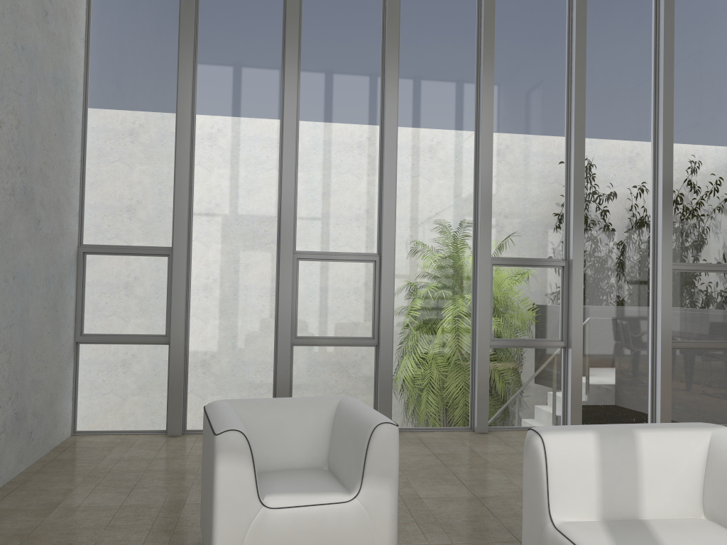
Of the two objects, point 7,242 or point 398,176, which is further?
point 398,176

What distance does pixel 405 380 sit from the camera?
5.81 m

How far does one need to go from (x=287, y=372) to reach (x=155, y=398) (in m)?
1.16

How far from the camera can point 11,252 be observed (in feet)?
13.2

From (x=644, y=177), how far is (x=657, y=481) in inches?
169

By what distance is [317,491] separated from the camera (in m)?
2.81

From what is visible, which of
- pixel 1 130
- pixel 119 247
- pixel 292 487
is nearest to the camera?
pixel 292 487

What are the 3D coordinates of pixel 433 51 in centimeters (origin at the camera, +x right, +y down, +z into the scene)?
(66, -208, 592)

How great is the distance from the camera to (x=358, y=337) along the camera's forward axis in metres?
5.75

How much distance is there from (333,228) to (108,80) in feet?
7.67

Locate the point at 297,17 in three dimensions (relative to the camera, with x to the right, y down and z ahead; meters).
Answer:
(-0.59, -2.28, 5.63)

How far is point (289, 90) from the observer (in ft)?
18.4

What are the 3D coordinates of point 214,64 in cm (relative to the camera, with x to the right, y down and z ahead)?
(-133, -186, 563)

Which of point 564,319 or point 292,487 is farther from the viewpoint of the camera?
point 564,319

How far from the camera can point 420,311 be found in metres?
5.84

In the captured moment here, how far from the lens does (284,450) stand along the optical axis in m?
3.16

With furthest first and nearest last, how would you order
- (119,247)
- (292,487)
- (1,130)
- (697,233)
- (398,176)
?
(697,233) → (398,176) → (119,247) → (1,130) → (292,487)

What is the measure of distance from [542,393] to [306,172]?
3038 mm

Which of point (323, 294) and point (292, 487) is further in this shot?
point (323, 294)

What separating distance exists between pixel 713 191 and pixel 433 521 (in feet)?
15.5

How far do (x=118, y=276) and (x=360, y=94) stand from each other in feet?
8.87

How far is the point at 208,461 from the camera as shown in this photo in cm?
278

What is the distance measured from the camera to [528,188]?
602cm
